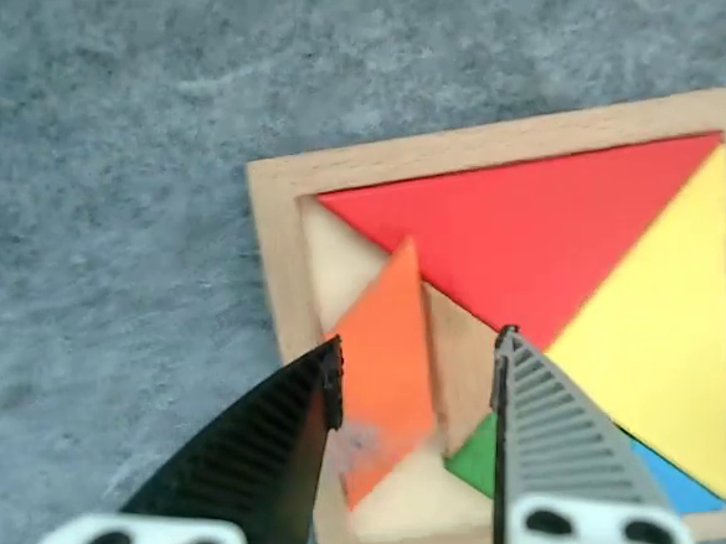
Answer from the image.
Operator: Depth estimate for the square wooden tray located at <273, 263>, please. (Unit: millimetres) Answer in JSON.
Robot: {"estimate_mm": 136}
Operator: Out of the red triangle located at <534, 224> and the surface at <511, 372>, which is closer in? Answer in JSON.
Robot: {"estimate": "surface at <511, 372>"}
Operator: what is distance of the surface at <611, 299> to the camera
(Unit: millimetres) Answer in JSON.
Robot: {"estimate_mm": 136}
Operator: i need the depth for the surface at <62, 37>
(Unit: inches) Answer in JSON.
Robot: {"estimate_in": 5.3}
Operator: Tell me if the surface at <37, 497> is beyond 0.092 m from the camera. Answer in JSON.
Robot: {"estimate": true}
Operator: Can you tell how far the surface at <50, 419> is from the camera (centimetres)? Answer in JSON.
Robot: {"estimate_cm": 15.3}
